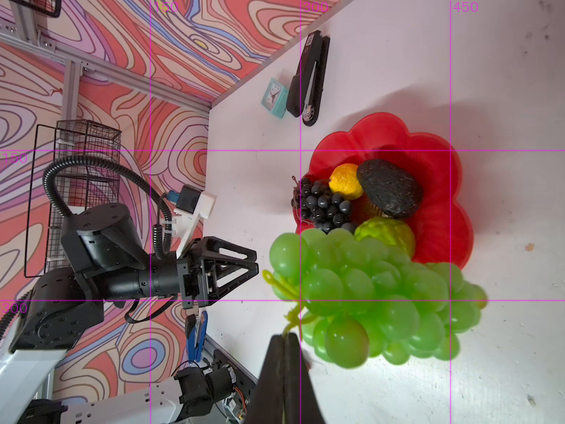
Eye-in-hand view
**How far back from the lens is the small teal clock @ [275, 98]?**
Around 20.3 inches

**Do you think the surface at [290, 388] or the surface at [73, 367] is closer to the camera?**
The surface at [290, 388]

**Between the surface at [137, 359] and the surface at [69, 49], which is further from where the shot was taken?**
The surface at [137, 359]

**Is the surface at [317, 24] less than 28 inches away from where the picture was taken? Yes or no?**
Yes

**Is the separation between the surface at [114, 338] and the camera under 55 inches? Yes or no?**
Yes

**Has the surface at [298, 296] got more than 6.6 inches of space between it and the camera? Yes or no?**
No

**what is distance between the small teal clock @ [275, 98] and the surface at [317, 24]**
Around 6.4 inches

